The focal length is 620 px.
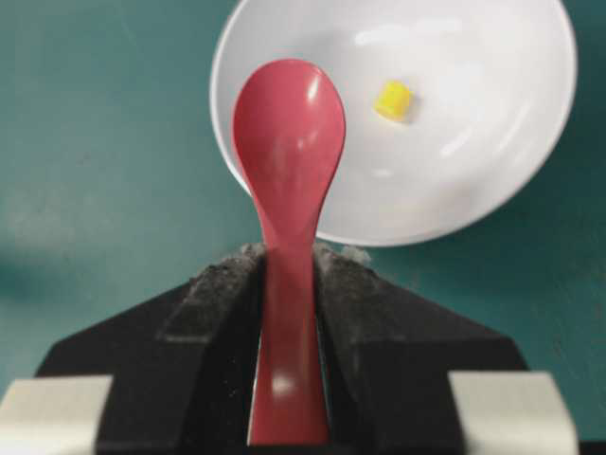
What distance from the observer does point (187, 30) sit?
36.2cm

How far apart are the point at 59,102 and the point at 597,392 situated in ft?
1.084

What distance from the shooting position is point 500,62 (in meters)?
0.282

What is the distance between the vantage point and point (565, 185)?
0.297 metres

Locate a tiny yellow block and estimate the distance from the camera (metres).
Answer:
[394, 100], 0.299 metres

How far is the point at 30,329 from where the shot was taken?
0.342 m

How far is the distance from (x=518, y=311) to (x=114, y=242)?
0.216 metres

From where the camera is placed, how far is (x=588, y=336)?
0.921ft

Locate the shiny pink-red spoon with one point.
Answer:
(289, 143)

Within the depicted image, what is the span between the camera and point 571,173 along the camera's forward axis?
0.298 m

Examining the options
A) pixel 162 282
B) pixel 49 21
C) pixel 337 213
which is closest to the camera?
pixel 337 213

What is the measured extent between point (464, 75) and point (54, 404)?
10.73 inches

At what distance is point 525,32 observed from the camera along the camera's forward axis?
0.263 metres

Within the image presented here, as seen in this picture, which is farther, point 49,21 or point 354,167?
point 49,21

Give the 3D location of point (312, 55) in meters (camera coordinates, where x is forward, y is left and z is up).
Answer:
(0.316, -0.007, 0.093)

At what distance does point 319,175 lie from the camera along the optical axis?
0.556 feet

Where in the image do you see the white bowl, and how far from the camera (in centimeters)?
[493,190], 24.9 centimeters

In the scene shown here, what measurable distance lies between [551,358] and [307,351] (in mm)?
175

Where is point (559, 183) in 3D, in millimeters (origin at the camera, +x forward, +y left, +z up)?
(298, -126, 26)

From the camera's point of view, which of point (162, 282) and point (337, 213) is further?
point (162, 282)
